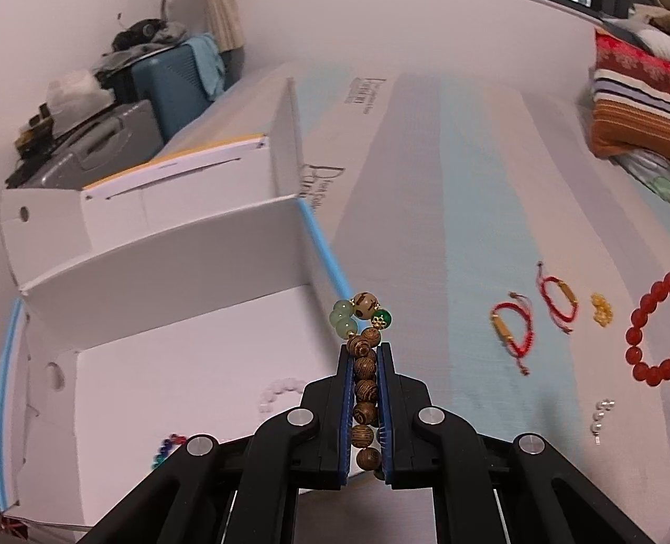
(1) What depth would a depth sensor at the camera report for pixel (172, 362)? [cm] Leave out the unit.
Solution: 30.5
(2) Give the depth of the open box at pixel (166, 355) relative to the camera. [cm] Leave out the unit.
Solution: 31.2
(3) Depth estimate for the mattress at pixel (445, 197), please. [cm] Leave out the unit.
Solution: 50.0
(4) Which sits further from the lens, pixel (359, 241) or pixel (252, 193)?
Solution: pixel (252, 193)
(5) What is the distance between the camera and pixel (422, 51)? [cm] Leave out the unit.
Solution: 93.3
(6) What distance is pixel (185, 235) from the camera at? [cm] Leave out the unit.
Solution: 27.4
(7) What's the z-distance of pixel (454, 176) from the camera? [cm] Leave out the unit.
Solution: 54.9
